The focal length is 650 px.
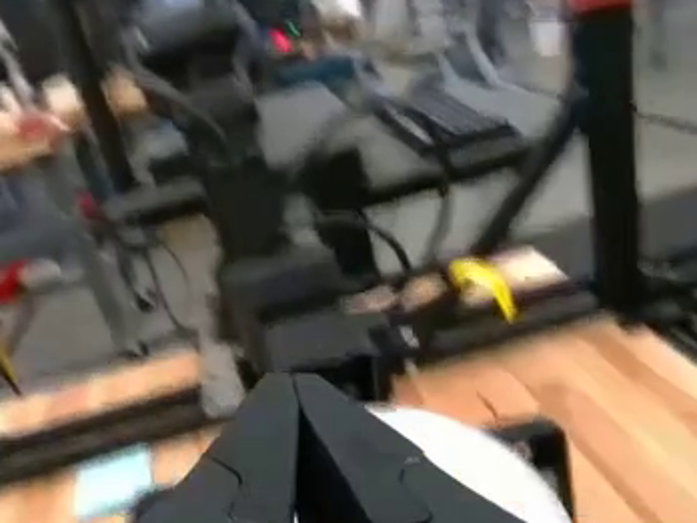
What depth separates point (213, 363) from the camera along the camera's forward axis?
71.0 cm

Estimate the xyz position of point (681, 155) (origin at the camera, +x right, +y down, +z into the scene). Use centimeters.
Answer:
(120.7, -38.6, 263.2)

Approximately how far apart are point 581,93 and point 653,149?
2.381 meters

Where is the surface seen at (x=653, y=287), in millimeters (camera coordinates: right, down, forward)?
(291, 27, 683)

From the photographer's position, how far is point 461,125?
3.636 feet

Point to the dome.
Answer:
(459, 455)

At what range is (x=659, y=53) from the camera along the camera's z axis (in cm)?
382.6

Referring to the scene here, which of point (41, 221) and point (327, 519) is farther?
point (41, 221)

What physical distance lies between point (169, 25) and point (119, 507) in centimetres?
40.6

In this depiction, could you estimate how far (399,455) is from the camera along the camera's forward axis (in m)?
0.074

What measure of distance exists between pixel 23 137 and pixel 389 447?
2141 millimetres

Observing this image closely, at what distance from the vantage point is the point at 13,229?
2025mm

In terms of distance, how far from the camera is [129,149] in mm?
980

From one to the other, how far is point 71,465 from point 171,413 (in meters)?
0.113

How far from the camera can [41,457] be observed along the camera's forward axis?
2.012ft

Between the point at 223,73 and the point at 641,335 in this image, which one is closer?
the point at 223,73

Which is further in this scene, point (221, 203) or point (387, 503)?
point (221, 203)

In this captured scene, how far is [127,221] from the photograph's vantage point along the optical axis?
0.980 m
